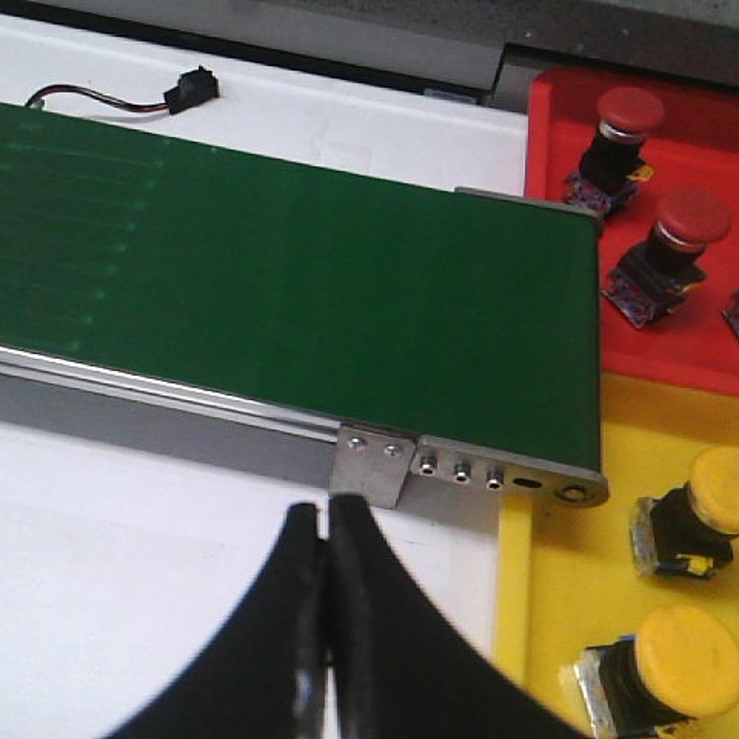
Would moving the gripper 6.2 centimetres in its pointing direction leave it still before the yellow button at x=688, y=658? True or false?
true
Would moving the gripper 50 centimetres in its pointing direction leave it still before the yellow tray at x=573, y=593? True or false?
false
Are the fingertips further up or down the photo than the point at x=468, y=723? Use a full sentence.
In the photo, the fingertips appear further up.
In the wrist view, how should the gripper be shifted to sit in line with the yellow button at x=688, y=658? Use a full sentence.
The sideways and vertical offset from the gripper's axis to the yellow button at x=688, y=658 is 12.4 centimetres to the right and 11.9 centimetres down.
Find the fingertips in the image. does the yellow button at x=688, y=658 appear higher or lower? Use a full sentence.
The yellow button at x=688, y=658 is lower in the image.
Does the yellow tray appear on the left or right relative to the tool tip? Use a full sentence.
To bring the tool in line with the yellow tray, nudge it right.
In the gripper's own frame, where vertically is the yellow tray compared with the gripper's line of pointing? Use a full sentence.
In the wrist view, the vertical jog that puts the tool tip in line with the yellow tray is 15.5 centimetres down.
